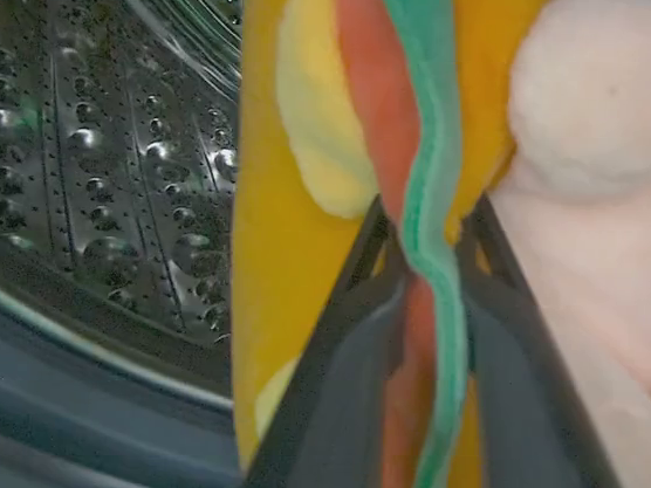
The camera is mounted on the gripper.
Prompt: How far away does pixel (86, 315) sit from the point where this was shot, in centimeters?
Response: 19.6 centimeters

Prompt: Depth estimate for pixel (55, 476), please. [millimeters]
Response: 167 millimeters

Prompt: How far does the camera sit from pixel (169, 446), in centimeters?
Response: 18.5 centimeters

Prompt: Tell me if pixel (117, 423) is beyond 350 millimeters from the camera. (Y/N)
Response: N

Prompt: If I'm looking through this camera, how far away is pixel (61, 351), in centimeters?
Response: 18.7 centimeters

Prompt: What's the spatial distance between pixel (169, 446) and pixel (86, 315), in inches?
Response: 1.9 inches

